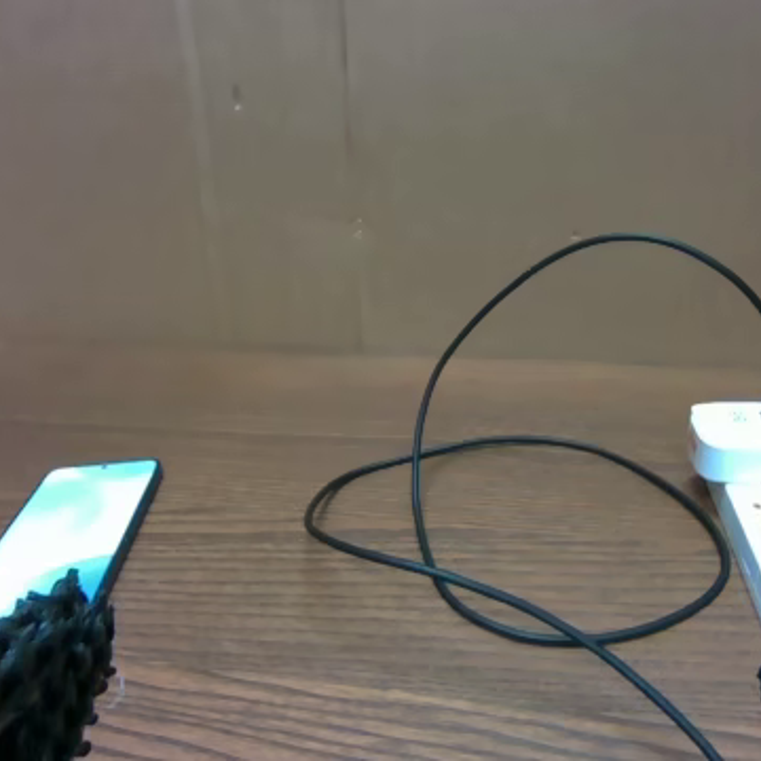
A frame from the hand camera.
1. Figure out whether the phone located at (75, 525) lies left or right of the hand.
left
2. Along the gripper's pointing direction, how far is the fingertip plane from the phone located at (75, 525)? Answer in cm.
26.0
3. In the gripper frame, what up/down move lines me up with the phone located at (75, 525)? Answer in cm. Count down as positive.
17.8
